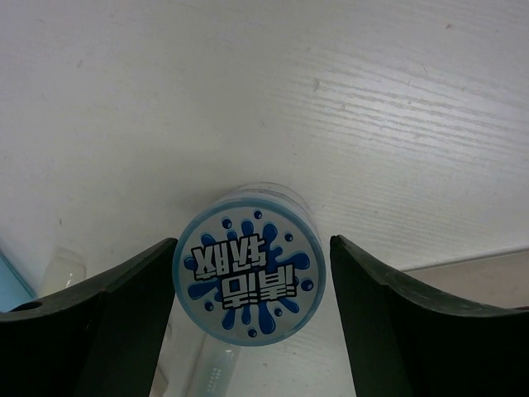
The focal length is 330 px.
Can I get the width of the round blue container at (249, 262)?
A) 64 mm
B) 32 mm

A

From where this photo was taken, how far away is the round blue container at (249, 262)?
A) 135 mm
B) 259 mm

A

